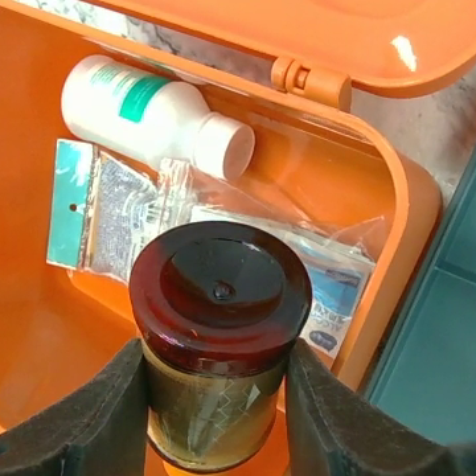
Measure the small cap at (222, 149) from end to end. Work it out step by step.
True size ≈ 2.8 cm
Edges: (212, 175), (234, 121)
Size in the image = √((234 − 212)² + (175 − 121)²) = 58 px
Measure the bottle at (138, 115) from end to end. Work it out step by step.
True size ≈ 10.1 cm
Edges: (63, 91), (252, 152)
Size in the image = √((252 − 63)² + (152 − 91)²) = 199 px
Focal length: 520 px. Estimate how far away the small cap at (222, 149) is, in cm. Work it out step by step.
Distance from the camera = focal length × true size / size in the image = 520 × 2.8 / 58 = 25.1 cm
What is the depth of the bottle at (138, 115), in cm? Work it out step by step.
Distance from the camera = focal length × true size / size in the image = 520 × 10.1 / 199 = 26.4 cm
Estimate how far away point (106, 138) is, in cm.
26.1
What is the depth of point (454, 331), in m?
0.242
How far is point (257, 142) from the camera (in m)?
0.268
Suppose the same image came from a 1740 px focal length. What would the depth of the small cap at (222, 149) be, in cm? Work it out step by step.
Distance from the camera = focal length × true size / size in the image = 1740 × 2.8 / 58 = 84.0 cm
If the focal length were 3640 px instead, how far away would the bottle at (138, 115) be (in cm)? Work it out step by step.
Distance from the camera = focal length × true size / size in the image = 3640 × 10.1 / 199 = 184.7 cm
